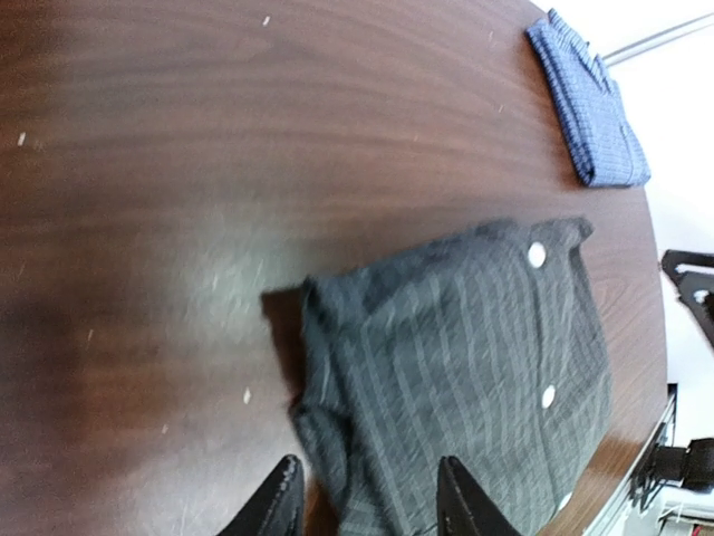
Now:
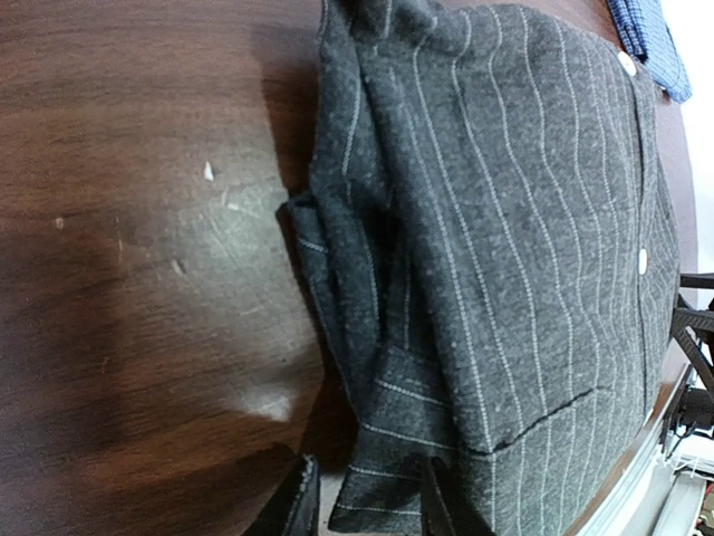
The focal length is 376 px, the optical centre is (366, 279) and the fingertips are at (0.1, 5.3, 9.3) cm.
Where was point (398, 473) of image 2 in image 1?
out of view
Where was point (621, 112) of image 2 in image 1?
[519, 311]
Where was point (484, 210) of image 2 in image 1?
[402, 414]
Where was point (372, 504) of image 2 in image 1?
out of view
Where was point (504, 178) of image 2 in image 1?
[417, 389]
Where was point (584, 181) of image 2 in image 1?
[475, 379]
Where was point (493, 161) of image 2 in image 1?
[411, 379]
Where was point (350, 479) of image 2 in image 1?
out of view
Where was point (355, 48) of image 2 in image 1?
[323, 336]
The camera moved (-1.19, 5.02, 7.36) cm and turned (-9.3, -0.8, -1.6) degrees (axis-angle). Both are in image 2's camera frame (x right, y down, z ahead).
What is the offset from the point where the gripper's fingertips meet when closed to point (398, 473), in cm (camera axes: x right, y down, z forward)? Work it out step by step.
Same point in image 1: out of view, so can't triangulate
Depth ~ 8.9 cm
Right of the camera ~ 0.8 cm
Down from the camera ~ 5.1 cm
From the fingertips = (right, down, depth) - fingertips = (0.8, 5.1, 8.9) - (0.1, 5.3, 9.3) = (0.7, -0.2, -0.4) cm
If I closed now, would that point be between the fingertips? yes
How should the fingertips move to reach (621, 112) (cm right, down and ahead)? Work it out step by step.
Same point in image 1: (519, 311)
Lens distortion: too large to triangulate
Depth ~ 11.0 cm
Right of the camera ~ 9.7 cm
Down from the camera ~ -6.3 cm
From the fingertips = (right, down, depth) - fingertips = (9.7, -6.3, 11.0) - (0.1, 5.3, 9.3) = (9.6, -11.6, 1.7) cm
If I closed now, would that point be between the fingertips? no
